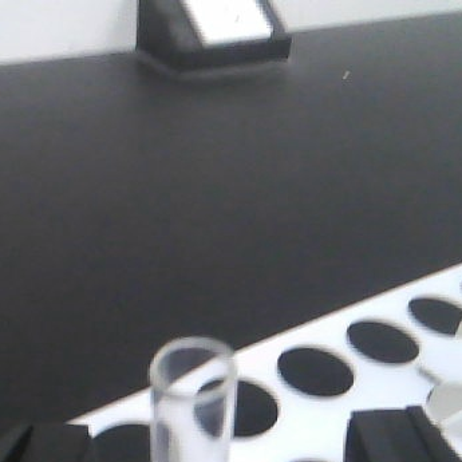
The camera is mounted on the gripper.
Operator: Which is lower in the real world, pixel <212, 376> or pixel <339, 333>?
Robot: pixel <339, 333>
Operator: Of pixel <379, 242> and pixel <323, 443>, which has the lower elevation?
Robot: pixel <379, 242>
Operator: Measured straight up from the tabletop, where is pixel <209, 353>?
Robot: 14.8 cm
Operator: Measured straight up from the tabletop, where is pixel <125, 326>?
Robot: 0.0 cm
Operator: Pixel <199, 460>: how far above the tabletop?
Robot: 13.1 cm
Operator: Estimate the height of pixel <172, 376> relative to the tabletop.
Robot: 14.4 cm
